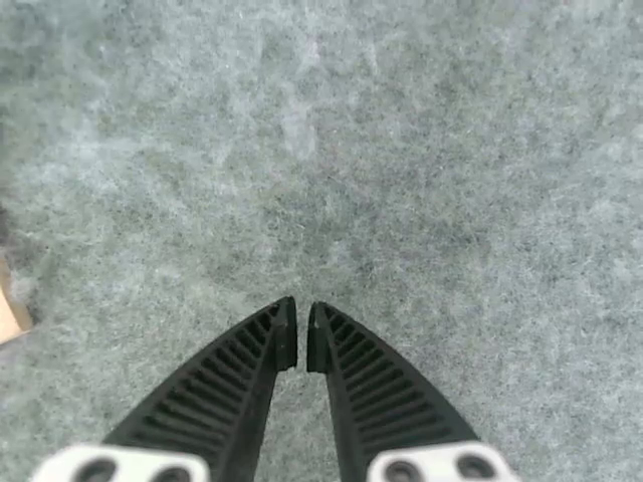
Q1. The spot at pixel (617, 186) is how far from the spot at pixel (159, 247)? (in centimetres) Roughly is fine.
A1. ~16 cm

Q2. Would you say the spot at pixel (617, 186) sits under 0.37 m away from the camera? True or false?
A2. True

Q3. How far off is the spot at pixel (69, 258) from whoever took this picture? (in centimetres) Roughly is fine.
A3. ~15 cm

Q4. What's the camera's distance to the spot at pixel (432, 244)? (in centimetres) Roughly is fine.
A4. ~16 cm

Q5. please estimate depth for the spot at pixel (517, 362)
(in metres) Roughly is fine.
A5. ~0.16 m

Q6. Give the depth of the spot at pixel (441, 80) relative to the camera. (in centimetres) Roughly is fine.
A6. ~16 cm

